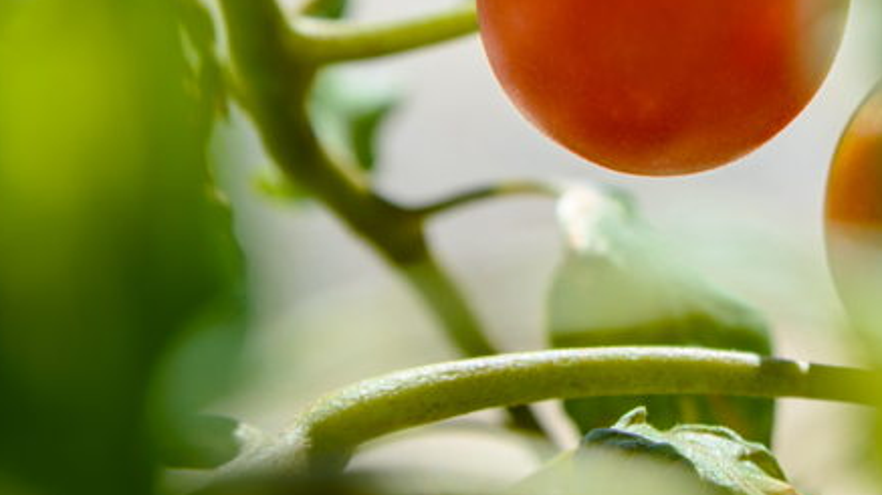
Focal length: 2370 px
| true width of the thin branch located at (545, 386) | 0.4 centimetres |
